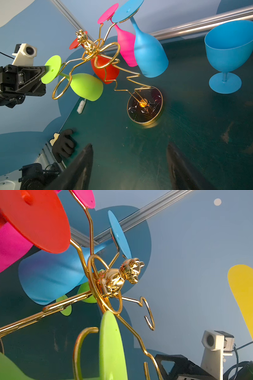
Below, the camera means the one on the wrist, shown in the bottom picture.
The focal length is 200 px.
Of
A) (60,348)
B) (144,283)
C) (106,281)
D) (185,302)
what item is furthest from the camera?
(144,283)

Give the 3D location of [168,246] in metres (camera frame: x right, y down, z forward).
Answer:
(0.170, -0.142, 0.835)

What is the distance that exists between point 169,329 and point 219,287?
0.776ft

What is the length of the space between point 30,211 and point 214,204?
0.81m

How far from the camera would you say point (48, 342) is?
0.50m

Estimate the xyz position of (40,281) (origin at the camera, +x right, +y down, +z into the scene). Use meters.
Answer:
(-0.133, -0.004, 0.298)

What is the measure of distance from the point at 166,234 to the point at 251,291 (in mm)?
359

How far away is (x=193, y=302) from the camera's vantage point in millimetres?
795

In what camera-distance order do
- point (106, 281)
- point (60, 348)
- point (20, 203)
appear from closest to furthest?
1. point (20, 203)
2. point (106, 281)
3. point (60, 348)

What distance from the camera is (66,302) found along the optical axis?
0.657 ft

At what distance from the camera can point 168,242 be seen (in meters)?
0.84

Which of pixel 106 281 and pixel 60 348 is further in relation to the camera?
pixel 60 348

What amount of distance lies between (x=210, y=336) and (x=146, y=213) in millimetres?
573

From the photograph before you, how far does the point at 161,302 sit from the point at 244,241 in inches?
14.18

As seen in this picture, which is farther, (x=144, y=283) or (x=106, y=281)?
(x=144, y=283)

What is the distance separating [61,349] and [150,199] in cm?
62.7

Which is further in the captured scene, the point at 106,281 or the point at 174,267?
the point at 174,267

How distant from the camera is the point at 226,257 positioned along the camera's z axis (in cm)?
76.8

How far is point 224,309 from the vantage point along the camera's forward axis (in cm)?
76.0

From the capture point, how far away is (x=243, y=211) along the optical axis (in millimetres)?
760

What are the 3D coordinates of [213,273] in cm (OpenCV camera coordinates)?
(32.2, -3.7, 77.8)

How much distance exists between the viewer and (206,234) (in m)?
0.79

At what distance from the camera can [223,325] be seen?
29.89 inches
